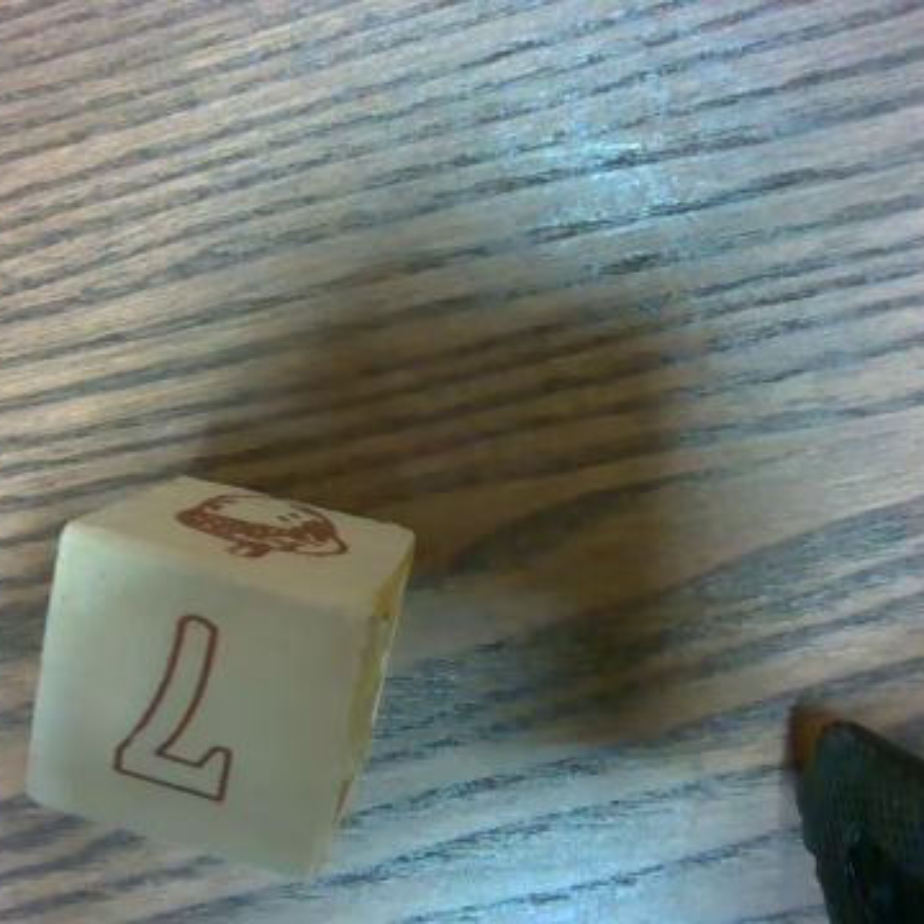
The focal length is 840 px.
Question: What distance separates the white teal-sided wooden cube from the camera?
Answer: About 8 cm

Question: From the wrist cam's point of view, where is the white teal-sided wooden cube relative to the gripper's aim, horizontally and vertically?
Answer: Left 2 cm and up 3 cm

